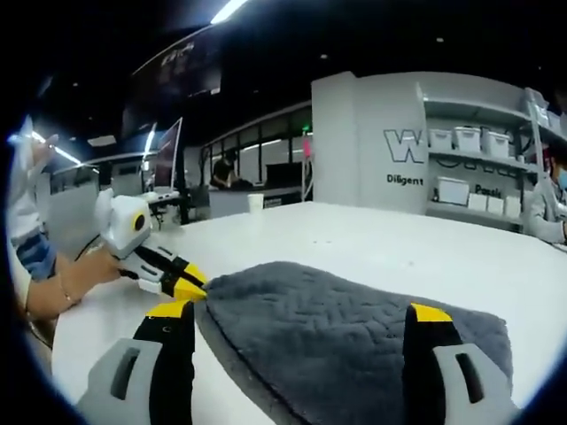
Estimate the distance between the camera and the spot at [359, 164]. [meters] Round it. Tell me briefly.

Looks like 2.4 m.

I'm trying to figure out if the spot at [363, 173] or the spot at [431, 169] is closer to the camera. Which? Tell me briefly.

Looks like the spot at [431, 169].

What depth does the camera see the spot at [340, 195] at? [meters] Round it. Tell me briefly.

About 2.6 m from the camera.

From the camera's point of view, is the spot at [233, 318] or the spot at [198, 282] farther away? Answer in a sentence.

That's the spot at [198, 282].

